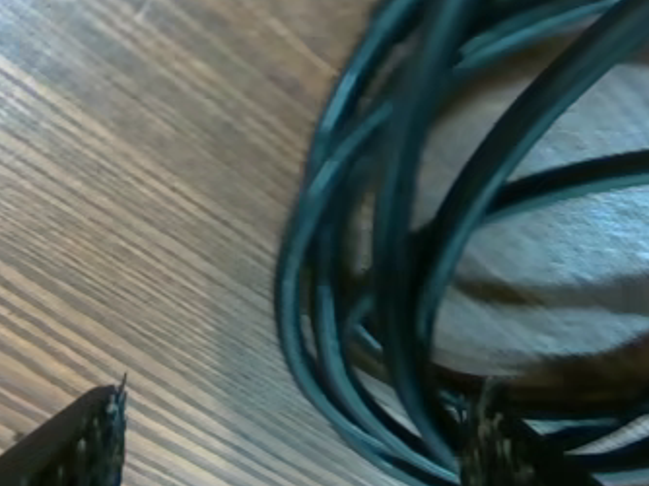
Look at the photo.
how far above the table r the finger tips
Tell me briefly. The tips are 1.5 in up.
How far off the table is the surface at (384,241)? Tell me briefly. It's 0.8 in up.
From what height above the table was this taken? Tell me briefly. The camera is at 4.1 in.
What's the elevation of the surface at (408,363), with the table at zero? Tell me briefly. It's 0.9 in up.
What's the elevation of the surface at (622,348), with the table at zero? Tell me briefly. Its height is 0.0 in.
